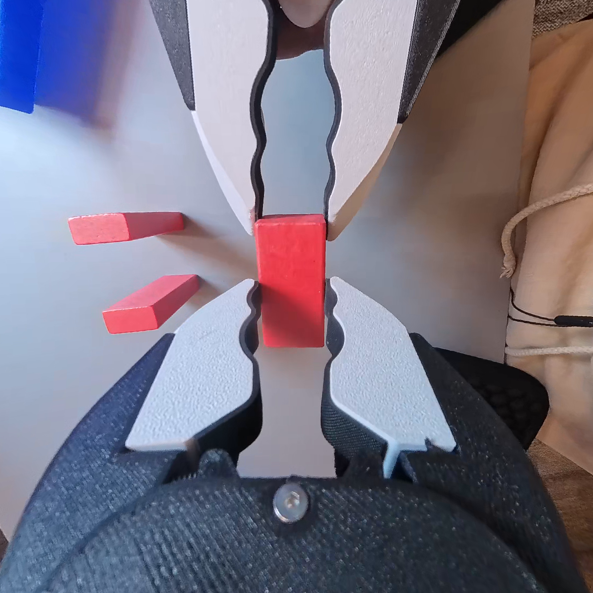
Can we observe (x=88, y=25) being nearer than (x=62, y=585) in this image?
No

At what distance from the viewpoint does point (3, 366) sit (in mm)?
264

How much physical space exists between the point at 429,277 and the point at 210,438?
0.808ft

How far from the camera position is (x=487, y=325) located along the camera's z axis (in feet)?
0.91

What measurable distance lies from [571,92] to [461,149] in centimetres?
7.6

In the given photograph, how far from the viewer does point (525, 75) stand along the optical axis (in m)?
0.22

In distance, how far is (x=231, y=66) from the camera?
0.335ft

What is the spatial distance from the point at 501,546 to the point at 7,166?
33.5cm

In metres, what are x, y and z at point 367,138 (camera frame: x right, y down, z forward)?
(0.027, -0.059, 0.112)

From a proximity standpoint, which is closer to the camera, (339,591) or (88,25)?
(339,591)

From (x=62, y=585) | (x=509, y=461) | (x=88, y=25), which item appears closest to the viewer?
(x=62, y=585)

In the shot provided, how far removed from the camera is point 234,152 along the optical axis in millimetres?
116

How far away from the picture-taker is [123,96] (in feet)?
0.70

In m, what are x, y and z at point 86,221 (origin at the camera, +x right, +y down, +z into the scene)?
(-0.108, -0.038, 0.149)

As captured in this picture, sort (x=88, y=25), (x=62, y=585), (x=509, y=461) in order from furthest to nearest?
(x=88, y=25) → (x=509, y=461) → (x=62, y=585)

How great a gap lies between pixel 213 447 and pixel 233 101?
0.371ft

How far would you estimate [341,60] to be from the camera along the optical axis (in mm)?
100

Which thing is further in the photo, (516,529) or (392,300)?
(392,300)

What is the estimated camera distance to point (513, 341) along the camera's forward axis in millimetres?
271

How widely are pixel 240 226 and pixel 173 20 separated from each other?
15.0 cm

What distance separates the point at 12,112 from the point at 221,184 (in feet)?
0.68

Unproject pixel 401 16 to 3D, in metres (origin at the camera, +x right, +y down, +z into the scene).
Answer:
(0.033, -0.087, 0.094)

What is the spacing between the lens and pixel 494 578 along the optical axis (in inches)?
1.63
